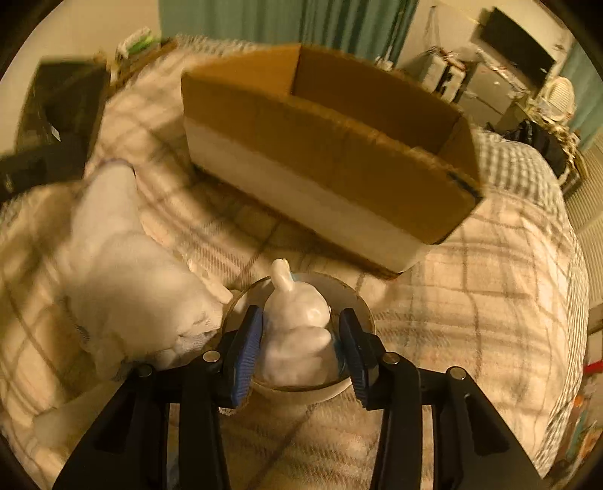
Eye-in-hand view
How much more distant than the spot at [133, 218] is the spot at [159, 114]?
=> 8.4 centimeters
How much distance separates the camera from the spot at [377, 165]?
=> 10.7 centimeters
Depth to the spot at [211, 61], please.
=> 13.2 centimeters
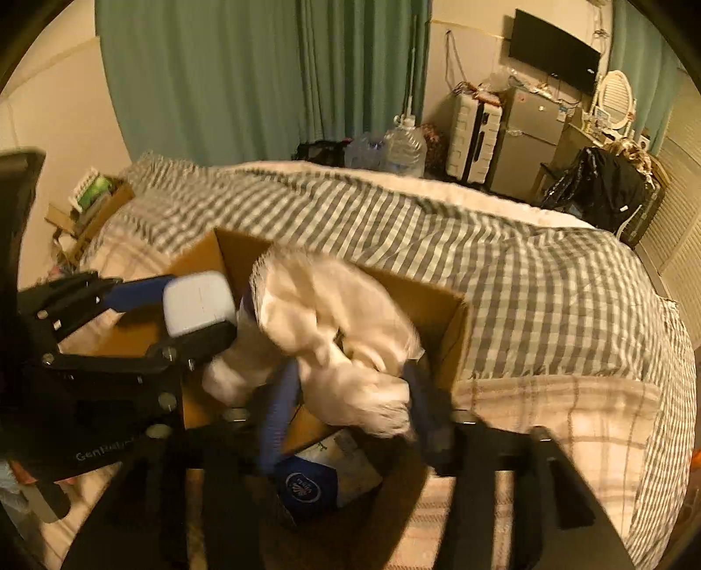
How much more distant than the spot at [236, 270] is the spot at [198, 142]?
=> 65.8 centimeters
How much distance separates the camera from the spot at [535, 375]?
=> 18.2 centimeters
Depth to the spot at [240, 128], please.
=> 115.2 centimeters
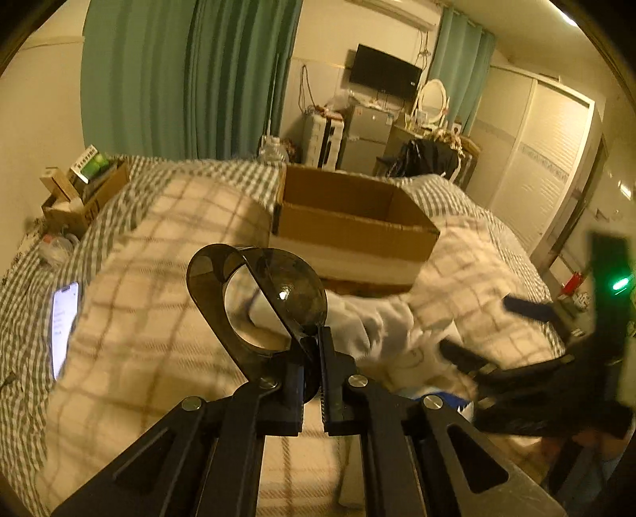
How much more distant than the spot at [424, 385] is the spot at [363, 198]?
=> 25.5 centimeters
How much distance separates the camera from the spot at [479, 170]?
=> 215.7 centimeters
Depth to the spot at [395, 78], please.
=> 172.2 centimeters
